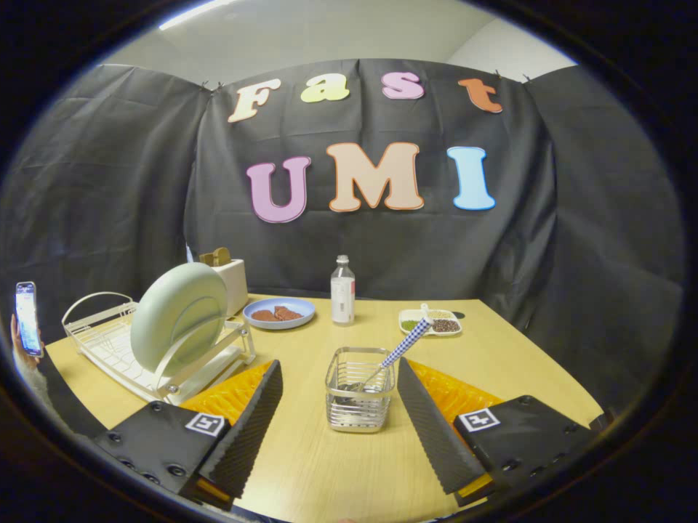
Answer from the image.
Judging by eye, the spot at (196, 290) is 26 centimetres from the camera.
The spot at (271, 244) appears at a camera distance of 96 centimetres.
Measured point to point, the spot at (179, 332) and the spot at (196, 290) are 7 centimetres apart.
The distance of the spot at (157, 259) from the spot at (419, 391) is about 114 centimetres.
The distance from the camera to the spot at (419, 391) is 10 centimetres.
Comparing the spot at (179, 332) and the spot at (535, 305), the more distant object is the spot at (535, 305).
In this image, the depth of the spot at (157, 259) is roughly 81 centimetres.
